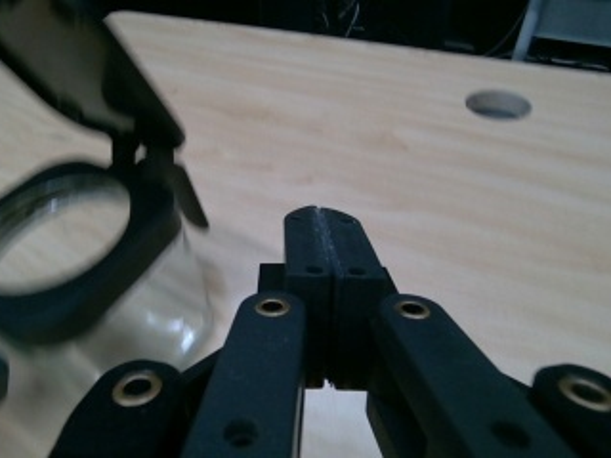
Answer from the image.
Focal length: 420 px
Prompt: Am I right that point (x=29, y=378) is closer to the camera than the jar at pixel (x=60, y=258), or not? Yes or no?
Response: Yes

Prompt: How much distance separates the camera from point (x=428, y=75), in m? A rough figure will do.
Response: Close to 0.39 metres.

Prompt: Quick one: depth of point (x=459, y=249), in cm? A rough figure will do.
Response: Depth: 24 centimetres.

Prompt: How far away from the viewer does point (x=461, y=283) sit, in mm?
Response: 223 millimetres or so.

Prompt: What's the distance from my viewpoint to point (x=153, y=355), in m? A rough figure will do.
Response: It's about 0.20 metres away.

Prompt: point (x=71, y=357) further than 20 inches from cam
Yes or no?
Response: No

